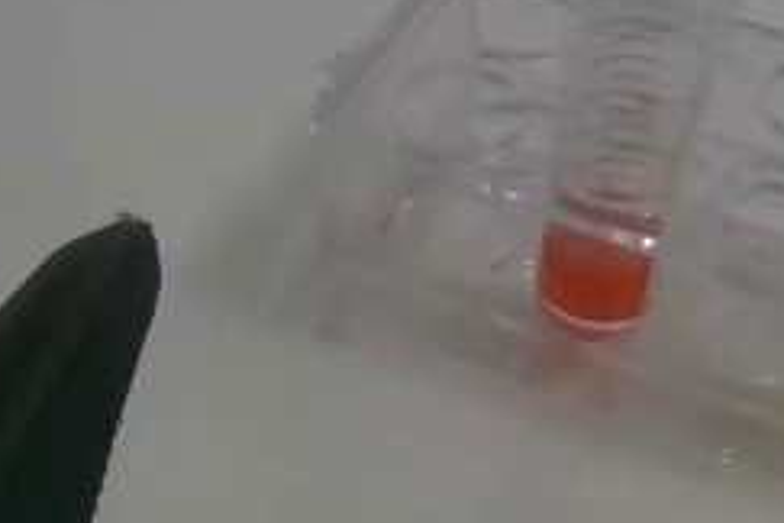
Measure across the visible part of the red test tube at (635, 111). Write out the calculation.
Physical span ≈ 2.7 cm
Opposite edges: (567, 91), (694, 129)
Span in the image = sqrt((694 - 567)^2 + (129 - 91)^2) = 133 px
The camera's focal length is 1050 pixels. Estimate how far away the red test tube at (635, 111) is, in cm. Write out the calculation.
Distance from the camera = focal length * physical span / span in the image = 1050 * 2.7 / 133 = 21.3 cm
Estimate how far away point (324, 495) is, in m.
0.246
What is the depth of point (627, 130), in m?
0.215
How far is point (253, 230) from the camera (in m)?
0.301
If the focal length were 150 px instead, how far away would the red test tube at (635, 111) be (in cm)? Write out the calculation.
Distance from the camera = focal length * physical span / span in the image = 150 * 2.7 / 133 = 3.0 cm
